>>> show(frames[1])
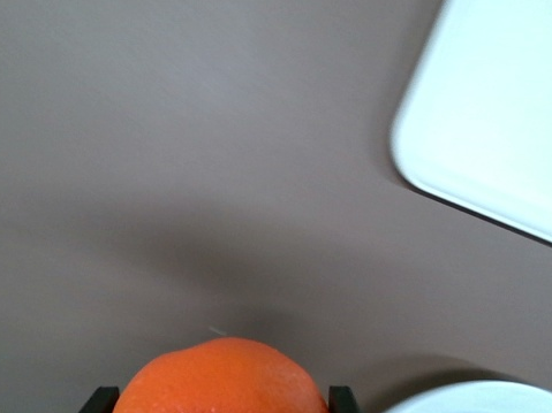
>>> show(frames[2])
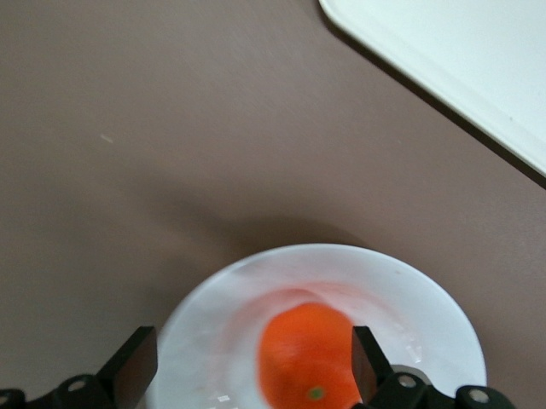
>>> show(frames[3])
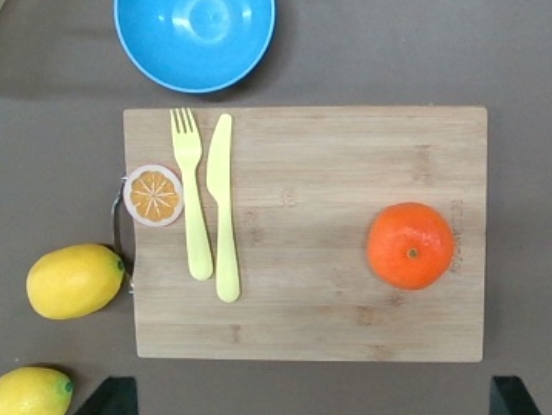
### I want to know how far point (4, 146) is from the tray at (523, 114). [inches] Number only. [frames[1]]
12.9

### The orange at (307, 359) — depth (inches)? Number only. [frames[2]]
7.5

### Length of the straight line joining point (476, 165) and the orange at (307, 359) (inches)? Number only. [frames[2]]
6.6

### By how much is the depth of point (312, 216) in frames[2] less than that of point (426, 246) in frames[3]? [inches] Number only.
9.9

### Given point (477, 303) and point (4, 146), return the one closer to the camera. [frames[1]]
point (4, 146)

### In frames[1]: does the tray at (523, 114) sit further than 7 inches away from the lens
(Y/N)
Y

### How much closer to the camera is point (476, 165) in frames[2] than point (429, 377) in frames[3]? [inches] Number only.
13.8

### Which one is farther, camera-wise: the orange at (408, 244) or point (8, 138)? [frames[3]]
point (8, 138)

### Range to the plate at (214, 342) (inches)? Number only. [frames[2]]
8.8

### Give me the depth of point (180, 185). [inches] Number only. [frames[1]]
11.0

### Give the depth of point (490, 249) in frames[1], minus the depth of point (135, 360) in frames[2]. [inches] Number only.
7.5

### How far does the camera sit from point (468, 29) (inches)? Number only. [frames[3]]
19.9

